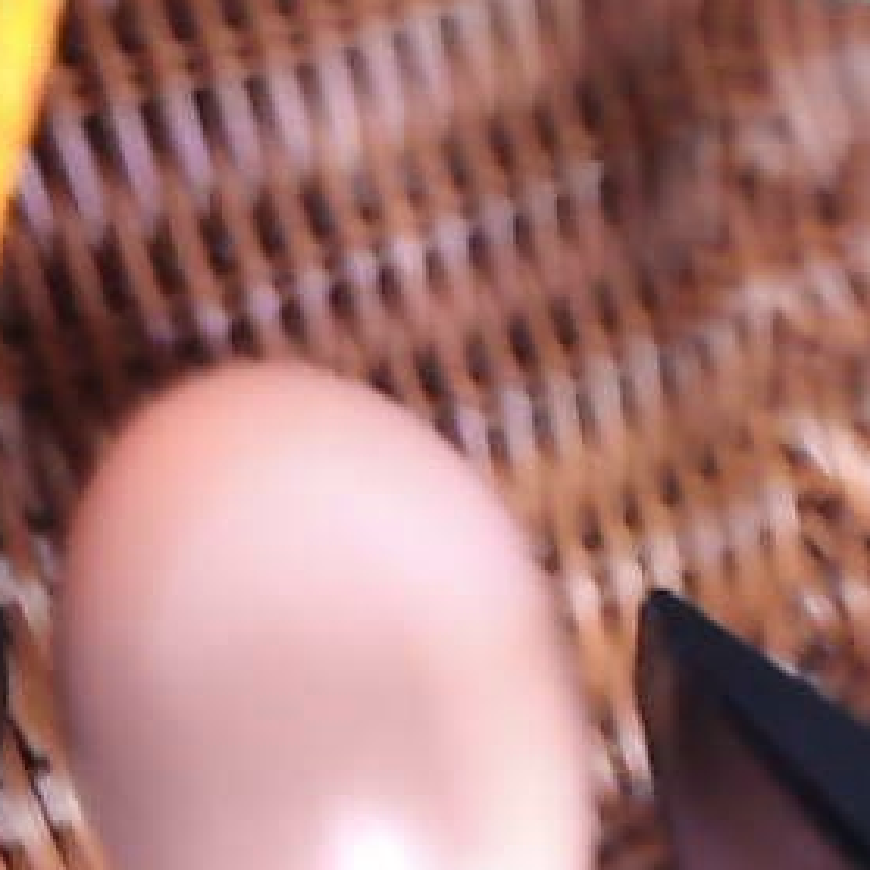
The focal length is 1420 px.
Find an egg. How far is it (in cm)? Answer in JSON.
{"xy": [320, 699], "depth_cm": 11.0}
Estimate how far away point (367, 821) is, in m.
0.107
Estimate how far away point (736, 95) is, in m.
0.155
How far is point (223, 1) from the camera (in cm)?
14.2
